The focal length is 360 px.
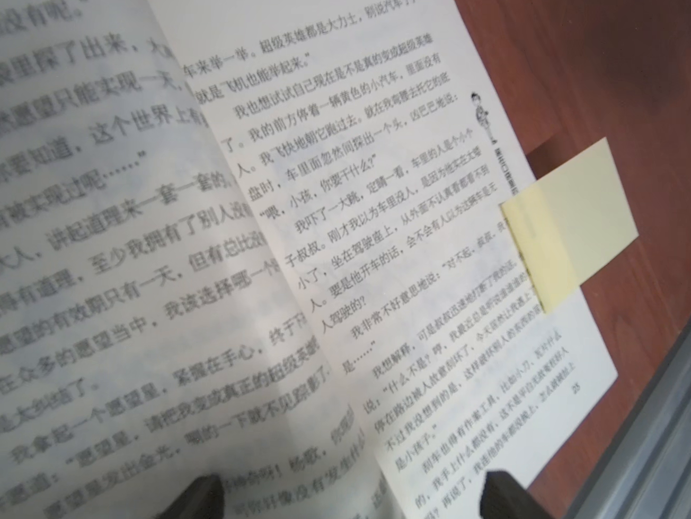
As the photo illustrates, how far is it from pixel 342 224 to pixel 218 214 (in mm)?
45

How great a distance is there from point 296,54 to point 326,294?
0.082 meters

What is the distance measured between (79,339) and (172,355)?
2.2 centimetres

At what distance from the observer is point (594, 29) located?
0.717 feet

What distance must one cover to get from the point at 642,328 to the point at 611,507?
0.097 meters

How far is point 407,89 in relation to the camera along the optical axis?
0.151m

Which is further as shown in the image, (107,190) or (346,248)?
(346,248)

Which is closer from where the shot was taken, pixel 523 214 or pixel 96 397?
pixel 96 397

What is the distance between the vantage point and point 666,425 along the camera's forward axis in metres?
0.206

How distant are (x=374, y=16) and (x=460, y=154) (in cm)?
6.3

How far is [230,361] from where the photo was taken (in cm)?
10.0

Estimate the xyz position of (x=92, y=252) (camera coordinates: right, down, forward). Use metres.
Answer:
(-0.064, -0.002, 0.093)

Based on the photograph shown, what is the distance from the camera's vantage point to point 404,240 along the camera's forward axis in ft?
0.465

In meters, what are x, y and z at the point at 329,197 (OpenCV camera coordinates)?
(-0.006, -0.021, 0.131)

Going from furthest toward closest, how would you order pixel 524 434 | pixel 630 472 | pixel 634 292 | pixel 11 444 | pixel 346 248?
pixel 634 292 > pixel 630 472 > pixel 524 434 > pixel 346 248 > pixel 11 444

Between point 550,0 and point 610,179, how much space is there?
10.1cm

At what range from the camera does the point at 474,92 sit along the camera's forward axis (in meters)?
0.167

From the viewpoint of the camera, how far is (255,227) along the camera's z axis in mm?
113

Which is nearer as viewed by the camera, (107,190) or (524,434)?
(107,190)

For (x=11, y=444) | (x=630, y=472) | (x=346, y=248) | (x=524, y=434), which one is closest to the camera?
(x=11, y=444)

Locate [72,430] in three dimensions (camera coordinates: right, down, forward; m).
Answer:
(-0.070, 0.041, 0.091)

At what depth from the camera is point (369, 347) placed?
0.432ft

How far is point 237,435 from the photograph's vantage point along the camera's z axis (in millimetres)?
100
